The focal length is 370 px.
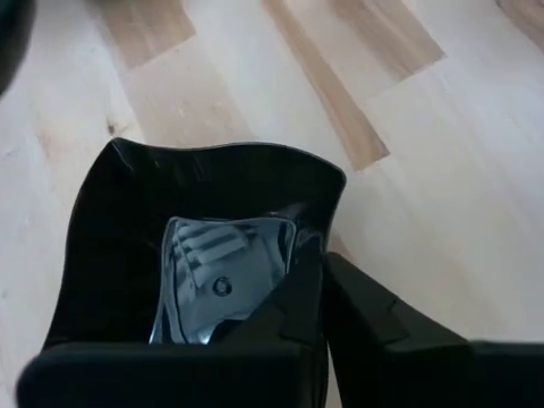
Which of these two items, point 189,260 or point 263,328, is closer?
point 263,328

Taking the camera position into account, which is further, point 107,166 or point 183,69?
point 183,69

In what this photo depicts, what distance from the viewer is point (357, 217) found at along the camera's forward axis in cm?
13.9

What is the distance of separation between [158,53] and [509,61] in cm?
15.6

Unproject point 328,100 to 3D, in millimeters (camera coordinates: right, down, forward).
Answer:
(24, -44, 155)

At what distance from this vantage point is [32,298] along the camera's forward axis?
0.156 metres

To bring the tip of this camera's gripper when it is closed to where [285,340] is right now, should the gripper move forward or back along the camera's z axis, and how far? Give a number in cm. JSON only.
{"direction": "back", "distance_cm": 5.1}

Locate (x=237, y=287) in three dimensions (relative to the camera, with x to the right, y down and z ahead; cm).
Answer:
(-1.2, 2.8, 12.6)

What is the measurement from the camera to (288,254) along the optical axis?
0.123 metres

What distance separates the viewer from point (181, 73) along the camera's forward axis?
0.569 ft

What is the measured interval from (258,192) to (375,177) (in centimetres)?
4.9

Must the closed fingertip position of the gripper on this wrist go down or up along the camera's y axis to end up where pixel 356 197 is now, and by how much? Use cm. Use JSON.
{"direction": "up", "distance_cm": 2.3}

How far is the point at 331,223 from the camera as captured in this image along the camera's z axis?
0.140 m

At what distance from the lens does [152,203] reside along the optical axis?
0.417ft

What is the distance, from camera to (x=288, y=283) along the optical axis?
0.083 metres

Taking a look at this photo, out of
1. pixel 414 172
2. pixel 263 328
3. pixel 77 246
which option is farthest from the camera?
pixel 414 172

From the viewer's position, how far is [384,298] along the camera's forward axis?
7.3 centimetres

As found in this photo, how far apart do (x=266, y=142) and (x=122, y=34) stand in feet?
0.323

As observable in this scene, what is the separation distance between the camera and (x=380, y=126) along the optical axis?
0.147 metres

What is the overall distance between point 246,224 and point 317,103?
6.4 centimetres

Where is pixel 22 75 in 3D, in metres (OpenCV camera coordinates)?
(-0.127, -0.065, 0.192)

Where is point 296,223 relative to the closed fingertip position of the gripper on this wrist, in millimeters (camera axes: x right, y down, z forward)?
(-7, -13, 16)

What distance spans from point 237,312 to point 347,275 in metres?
0.050

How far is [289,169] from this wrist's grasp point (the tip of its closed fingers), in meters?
0.036

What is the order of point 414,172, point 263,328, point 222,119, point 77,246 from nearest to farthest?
point 263,328, point 77,246, point 414,172, point 222,119

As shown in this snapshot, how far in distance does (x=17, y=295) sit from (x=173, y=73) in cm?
11.8

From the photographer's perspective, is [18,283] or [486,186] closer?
[486,186]
